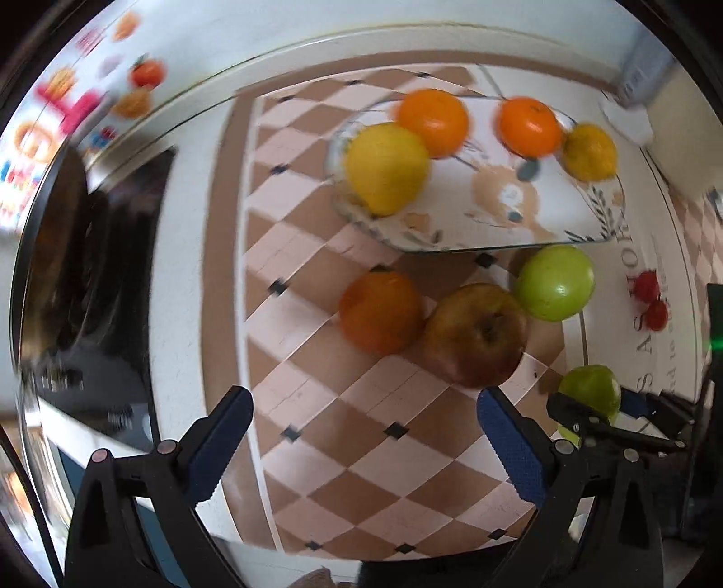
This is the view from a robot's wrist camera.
<question>If this photo were rotated 180 degrees, would the green apple at (556, 282) end up left of centre?</question>
<answer>yes</answer>
<question>If this photo were rotated 90 degrees clockwise, would the green apple at (556, 282) be below or above the orange at (382, 311)?</question>
<answer>below</answer>
<question>If this photo were cut into a left photo and a right photo, which one, left or right, would the patterned tray at (519, 225) mostly be missing from?</question>
<answer>left</answer>
<question>Rotating the image by a half turn, which half holds the patterned tray at (519, 225), right or left?</question>
<answer>left</answer>
